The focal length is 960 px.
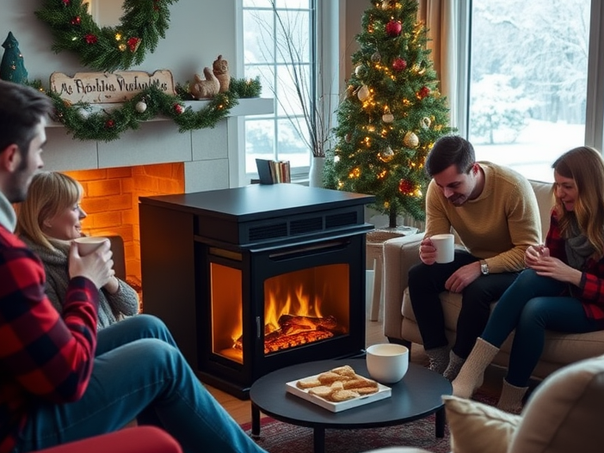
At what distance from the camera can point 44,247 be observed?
265 centimetres

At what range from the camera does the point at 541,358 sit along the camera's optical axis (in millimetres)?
3551

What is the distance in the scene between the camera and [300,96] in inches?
226

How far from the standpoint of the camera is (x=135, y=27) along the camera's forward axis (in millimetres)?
4577

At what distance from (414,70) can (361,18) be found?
0.69m

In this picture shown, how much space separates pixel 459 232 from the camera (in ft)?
13.0

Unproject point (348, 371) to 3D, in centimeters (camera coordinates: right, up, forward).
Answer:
(15, -48, 313)

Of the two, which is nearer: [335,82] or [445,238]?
[445,238]

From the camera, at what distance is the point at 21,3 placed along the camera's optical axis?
4305mm

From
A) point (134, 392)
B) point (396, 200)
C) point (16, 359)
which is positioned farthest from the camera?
point (396, 200)

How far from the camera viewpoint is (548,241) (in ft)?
11.9

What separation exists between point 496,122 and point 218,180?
1717 mm

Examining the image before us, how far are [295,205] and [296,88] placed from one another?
2139mm

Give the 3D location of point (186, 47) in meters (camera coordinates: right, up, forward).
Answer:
(-0.58, 0.90, 4.85)

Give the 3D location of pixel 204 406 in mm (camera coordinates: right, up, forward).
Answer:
(-244, -449, 2394)

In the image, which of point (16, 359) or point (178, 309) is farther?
point (178, 309)

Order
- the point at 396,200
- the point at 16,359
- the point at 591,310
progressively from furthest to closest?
the point at 396,200, the point at 591,310, the point at 16,359

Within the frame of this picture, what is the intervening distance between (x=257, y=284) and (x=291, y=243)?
0.72 feet

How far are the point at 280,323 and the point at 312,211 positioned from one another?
516mm

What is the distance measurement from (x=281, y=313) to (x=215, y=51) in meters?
1.61

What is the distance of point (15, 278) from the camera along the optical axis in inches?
70.6

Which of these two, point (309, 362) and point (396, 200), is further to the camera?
point (396, 200)

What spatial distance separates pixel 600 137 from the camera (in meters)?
5.09
